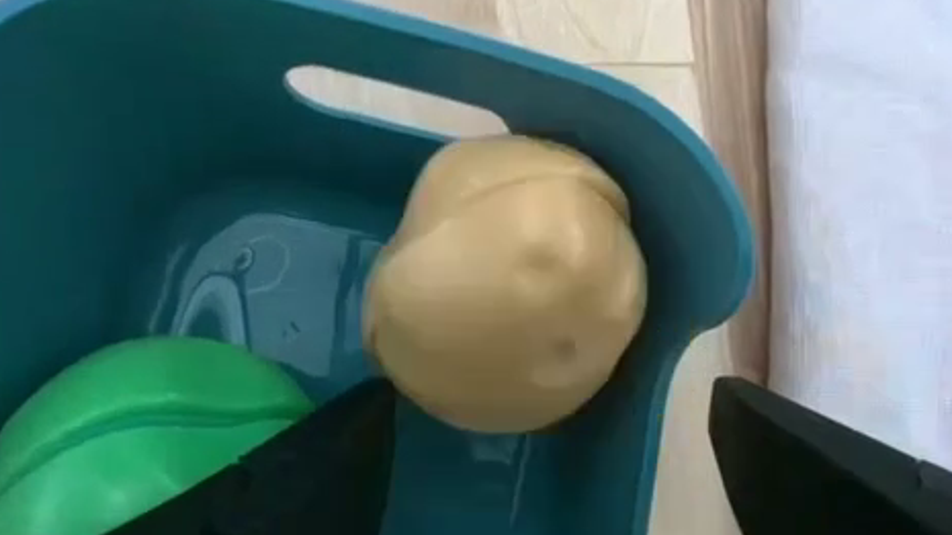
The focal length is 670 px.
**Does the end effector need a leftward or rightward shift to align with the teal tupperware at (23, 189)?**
Going by the photo, left.

